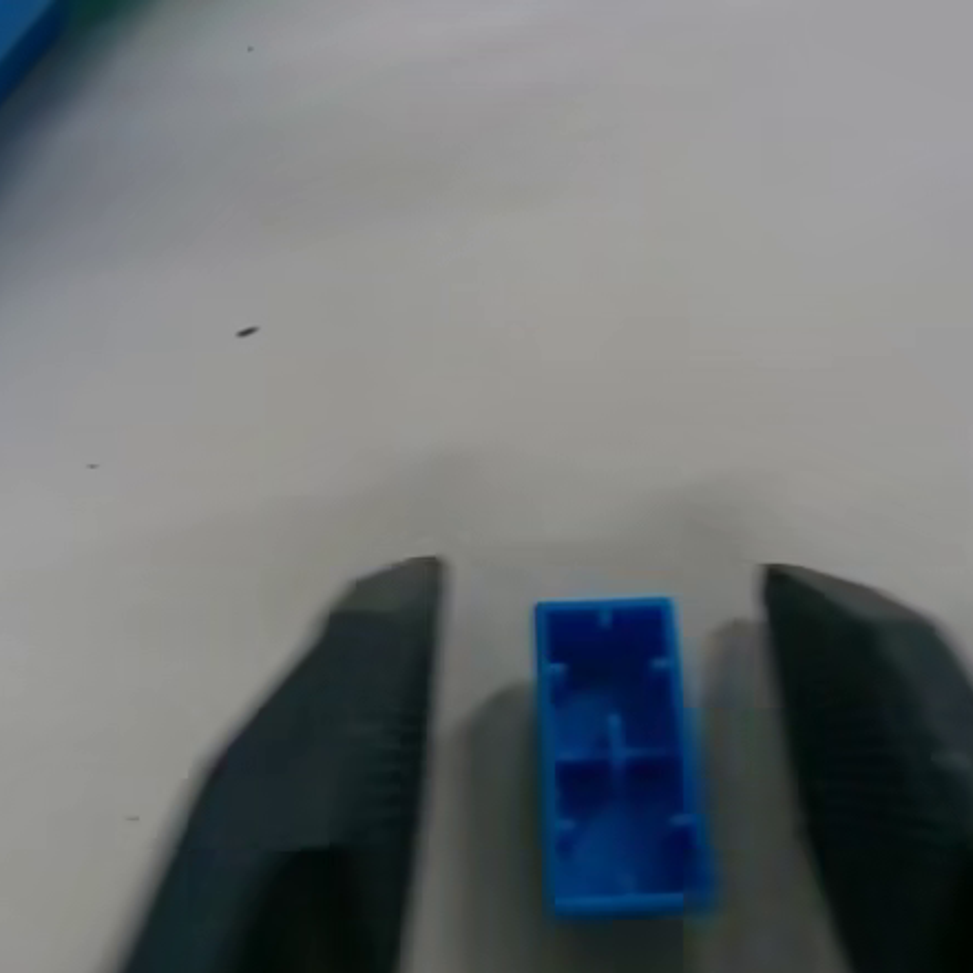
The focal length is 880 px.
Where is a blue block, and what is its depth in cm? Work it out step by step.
Pixel: (611, 750)
Edges: (612, 601), (628, 914)
Apparent size = sqrt((628 - 612)^2 + (914 - 601)^2) = 313 px
True size: about 3.2 cm
Depth = focal length * true size / apparent size = 880 * 3.2 / 313 = 9.0 cm
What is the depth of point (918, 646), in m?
0.078
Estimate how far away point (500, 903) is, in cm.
9.5
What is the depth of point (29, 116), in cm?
17.7
